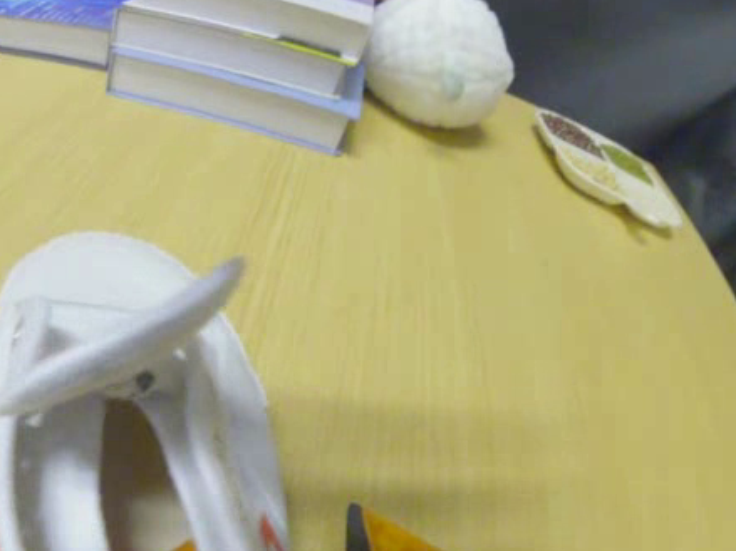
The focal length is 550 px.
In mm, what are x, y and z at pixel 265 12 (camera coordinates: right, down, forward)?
(-57, -185, 295)

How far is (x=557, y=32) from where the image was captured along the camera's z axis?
24.47 inches

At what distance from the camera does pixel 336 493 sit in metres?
0.177

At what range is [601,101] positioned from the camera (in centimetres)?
67.5

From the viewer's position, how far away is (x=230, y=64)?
31.5 centimetres

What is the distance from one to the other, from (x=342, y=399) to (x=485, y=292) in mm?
120

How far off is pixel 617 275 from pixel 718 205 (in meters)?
0.554

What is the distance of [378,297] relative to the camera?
26.0cm

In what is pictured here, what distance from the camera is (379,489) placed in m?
0.183

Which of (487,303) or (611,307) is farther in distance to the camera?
(611,307)

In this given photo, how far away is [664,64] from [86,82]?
0.692m

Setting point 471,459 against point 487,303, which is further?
point 487,303

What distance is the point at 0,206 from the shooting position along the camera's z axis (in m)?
0.220

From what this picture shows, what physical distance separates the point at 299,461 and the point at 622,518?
6.02 inches

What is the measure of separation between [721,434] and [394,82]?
0.353 m

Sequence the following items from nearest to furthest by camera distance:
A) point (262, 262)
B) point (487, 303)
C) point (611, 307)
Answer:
point (262, 262) → point (487, 303) → point (611, 307)

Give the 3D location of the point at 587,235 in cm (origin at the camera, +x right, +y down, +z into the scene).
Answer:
(16.5, -3.6, 38.9)

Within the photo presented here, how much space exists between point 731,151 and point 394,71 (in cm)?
61.4

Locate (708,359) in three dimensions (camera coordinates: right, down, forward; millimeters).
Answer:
(244, 62, 333)

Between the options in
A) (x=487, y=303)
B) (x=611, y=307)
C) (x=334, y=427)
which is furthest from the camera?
(x=611, y=307)

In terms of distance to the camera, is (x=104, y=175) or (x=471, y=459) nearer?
(x=471, y=459)

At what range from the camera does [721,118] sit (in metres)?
0.649

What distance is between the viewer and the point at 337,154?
1.142 feet
